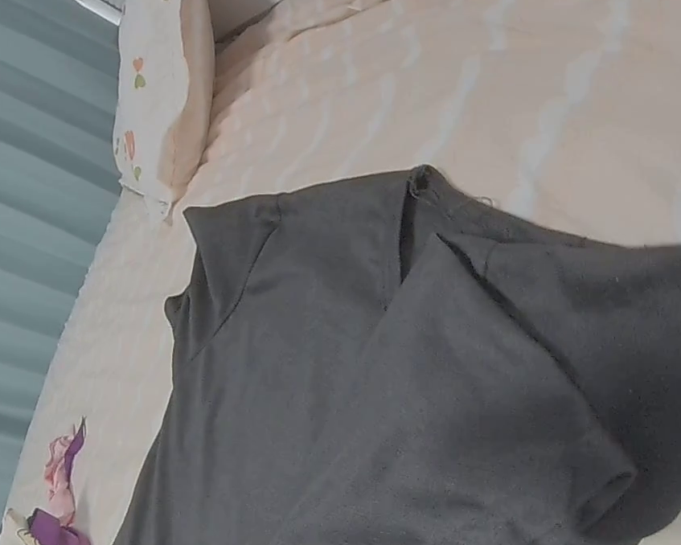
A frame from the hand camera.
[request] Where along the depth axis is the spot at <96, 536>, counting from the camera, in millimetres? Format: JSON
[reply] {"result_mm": 378}
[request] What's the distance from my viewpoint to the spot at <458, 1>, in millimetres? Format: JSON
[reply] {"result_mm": 295}
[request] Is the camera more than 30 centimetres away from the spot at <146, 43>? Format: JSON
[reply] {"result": true}
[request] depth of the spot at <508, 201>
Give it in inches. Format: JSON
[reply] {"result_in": 7.5}
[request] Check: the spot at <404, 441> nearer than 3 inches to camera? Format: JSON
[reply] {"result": false}
